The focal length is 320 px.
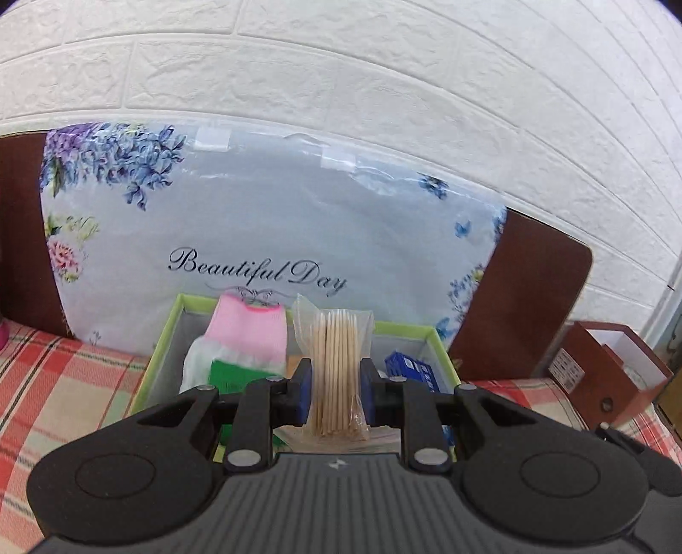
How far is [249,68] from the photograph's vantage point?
217 millimetres

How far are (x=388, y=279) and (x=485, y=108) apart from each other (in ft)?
0.682

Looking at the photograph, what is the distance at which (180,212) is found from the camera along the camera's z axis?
0.822 ft

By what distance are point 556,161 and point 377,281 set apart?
270mm

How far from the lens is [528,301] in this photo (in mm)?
367

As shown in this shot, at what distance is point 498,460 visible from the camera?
5.4 cm

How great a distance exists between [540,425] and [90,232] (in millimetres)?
354

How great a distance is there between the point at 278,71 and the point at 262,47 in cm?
2.8

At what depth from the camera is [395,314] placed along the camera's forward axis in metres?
0.342

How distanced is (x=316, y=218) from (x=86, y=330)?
12.28 inches

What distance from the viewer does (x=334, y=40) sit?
0.698 feet

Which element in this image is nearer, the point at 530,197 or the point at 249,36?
the point at 249,36

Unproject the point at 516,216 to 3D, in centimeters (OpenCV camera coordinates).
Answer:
(19.8, -7.9, 30.3)

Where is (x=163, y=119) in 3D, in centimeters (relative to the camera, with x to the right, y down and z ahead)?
(-15.5, -15.2, 22.3)

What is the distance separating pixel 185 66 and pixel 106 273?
0.713ft

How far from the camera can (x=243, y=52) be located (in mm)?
208

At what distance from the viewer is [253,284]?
0.986ft

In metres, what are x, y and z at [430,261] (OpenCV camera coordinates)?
(0.096, -0.027, 0.314)

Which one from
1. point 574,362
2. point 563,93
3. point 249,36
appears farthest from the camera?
point 574,362

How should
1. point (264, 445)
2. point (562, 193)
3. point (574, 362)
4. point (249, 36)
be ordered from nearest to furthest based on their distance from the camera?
point (264, 445) < point (249, 36) < point (562, 193) < point (574, 362)

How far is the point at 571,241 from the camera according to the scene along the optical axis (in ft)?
1.091

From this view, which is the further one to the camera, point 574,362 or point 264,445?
point 574,362

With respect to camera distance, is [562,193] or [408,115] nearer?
[408,115]
